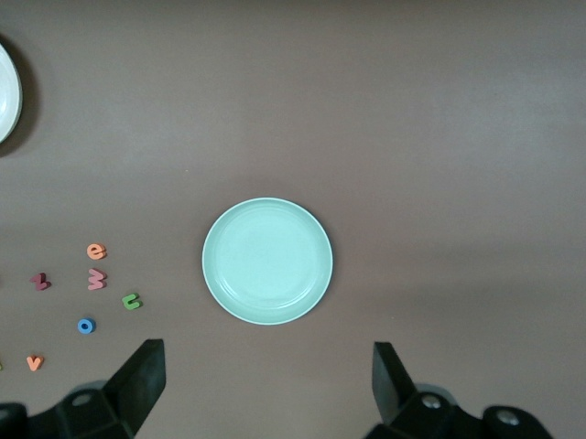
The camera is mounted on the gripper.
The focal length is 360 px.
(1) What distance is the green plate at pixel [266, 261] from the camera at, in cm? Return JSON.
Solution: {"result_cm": 55.7}
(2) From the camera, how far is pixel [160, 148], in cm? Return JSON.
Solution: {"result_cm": 54.7}
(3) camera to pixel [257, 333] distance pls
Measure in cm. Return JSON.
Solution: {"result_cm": 58.0}
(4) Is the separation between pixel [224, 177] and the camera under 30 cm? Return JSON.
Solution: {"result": false}
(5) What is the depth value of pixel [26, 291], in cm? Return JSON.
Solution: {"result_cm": 58.3}
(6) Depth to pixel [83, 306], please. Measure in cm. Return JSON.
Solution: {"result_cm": 58.3}
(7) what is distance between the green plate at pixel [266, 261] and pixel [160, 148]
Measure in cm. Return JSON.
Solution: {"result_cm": 24.0}
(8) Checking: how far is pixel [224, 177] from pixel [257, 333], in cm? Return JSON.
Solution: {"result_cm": 25.8}
